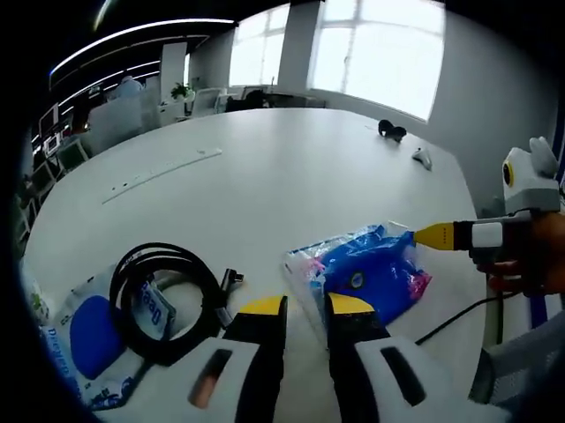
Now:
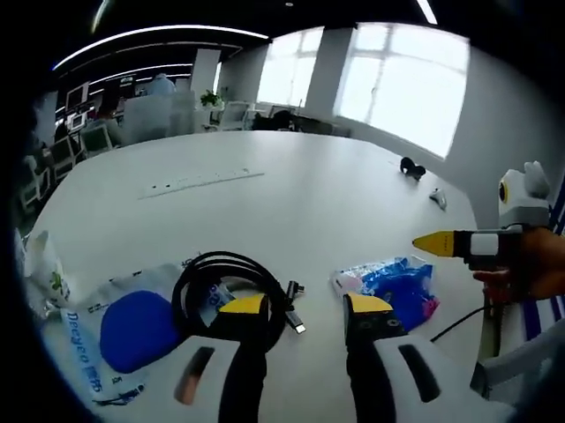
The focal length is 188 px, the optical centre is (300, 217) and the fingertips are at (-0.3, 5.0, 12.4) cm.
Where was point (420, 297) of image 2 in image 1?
[404, 274]
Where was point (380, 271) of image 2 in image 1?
[347, 246]
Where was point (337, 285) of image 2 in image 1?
[287, 270]
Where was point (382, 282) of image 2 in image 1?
[347, 260]
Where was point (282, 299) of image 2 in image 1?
[214, 292]
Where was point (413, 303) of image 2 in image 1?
[395, 285]
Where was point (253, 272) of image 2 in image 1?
[184, 263]
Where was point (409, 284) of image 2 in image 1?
[385, 258]
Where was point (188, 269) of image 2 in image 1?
[121, 267]
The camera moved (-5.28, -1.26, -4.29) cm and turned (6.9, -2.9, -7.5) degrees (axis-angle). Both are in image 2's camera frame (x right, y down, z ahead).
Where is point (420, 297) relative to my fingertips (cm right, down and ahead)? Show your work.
In image 1: (404, 274)
Lens distortion: too large to triangulate
Estimated depth: about 19.0 cm
Right of the camera: about 15.6 cm
Down from the camera: about 10.3 cm
From the fingertips = (right, down, depth) - fingertips = (15.6, 10.3, 19.0) - (-0.3, 5.0, 12.4) = (15.9, 5.3, 6.6) cm
Is that point where the fingertips would close? no
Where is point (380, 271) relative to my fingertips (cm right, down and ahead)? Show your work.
In image 1: (347, 246)
Lens distortion: too large to triangulate
Estimated depth: about 22.6 cm
Right of the camera: about 10.7 cm
Down from the camera: about 7.2 cm
From the fingertips = (right, down, depth) - fingertips = (10.7, 7.2, 22.6) - (-0.3, 5.0, 12.4) = (11.0, 2.2, 10.2) cm
Is that point where the fingertips would close? no
